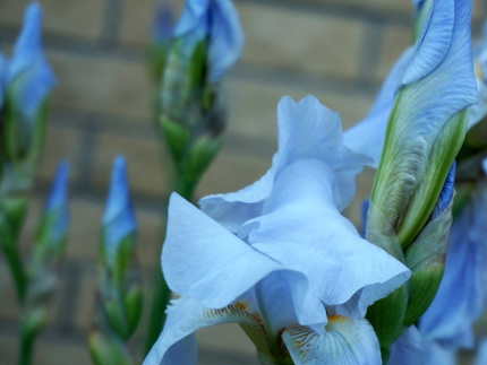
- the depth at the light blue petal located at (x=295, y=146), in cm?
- Its depth is about 45.7 cm.
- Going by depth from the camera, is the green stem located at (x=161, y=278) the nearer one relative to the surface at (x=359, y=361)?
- No
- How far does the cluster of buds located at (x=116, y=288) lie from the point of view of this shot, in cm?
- Close to 59.6 cm.
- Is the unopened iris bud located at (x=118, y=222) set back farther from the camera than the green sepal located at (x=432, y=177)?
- Yes
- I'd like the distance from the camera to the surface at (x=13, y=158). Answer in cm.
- Depth: 64.1 cm.
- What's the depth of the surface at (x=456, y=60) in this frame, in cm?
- The camera is 44.8 cm from the surface at (x=456, y=60).
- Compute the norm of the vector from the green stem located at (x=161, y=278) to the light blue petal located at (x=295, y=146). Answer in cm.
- My estimate is 15.3 cm.
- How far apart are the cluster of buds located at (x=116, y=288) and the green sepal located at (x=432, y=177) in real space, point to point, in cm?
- Just about 21.0 cm.
